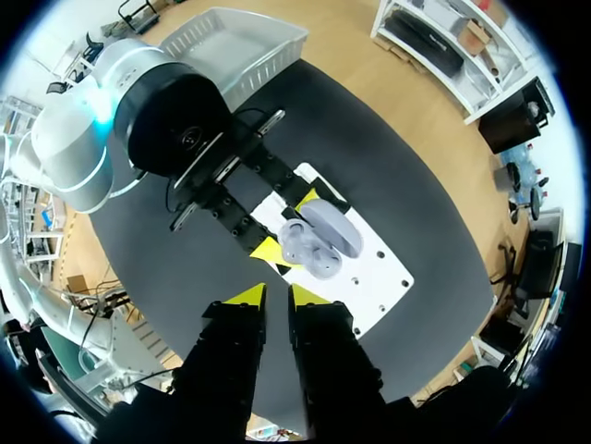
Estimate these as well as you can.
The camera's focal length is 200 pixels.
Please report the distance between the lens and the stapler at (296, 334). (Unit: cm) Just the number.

not in view

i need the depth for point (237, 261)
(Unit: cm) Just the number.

32

